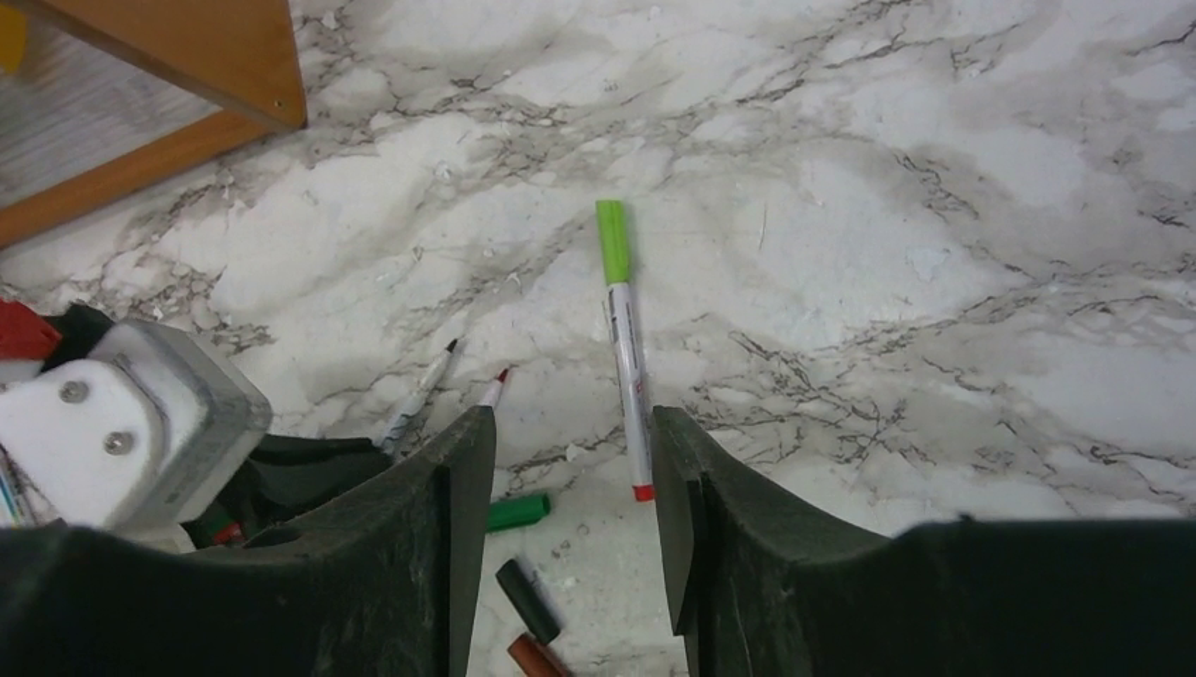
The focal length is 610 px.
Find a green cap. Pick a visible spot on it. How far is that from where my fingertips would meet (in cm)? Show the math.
Where the fingertips would meet: at (574, 418), depth ≈ 14.9 cm
Green cap: at (612, 229), depth ≈ 28.3 cm
Ahead = object depth − fingertip depth = 28.3 − 14.9 = 13.4 cm
Right of the fingertips ≈ 1.2 cm
Down from the fingertips ≈ -7.1 cm
Total distance = √(ahead² + right² + down²) = √(13.4² + 1.2² + (-7.1)²) = 15.2 cm
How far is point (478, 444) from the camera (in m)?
0.126
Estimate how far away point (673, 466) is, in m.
0.109
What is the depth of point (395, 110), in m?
0.332
